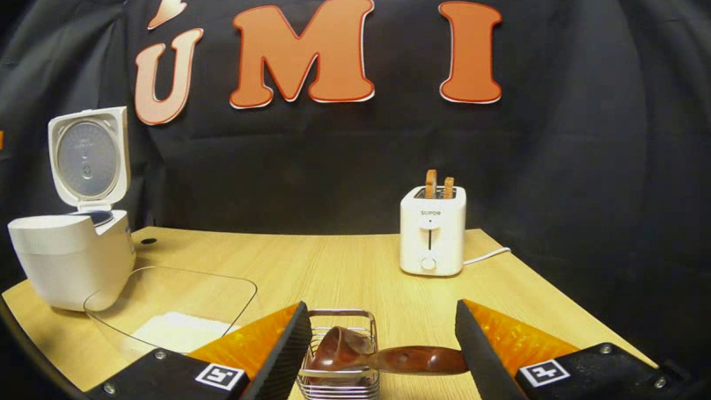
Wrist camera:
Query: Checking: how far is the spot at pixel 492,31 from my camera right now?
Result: Roughly 49.4 cm
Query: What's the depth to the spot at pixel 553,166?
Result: Roughly 56.2 cm
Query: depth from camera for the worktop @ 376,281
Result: Roughly 51.4 cm
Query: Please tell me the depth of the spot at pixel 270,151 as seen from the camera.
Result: Roughly 66.6 cm
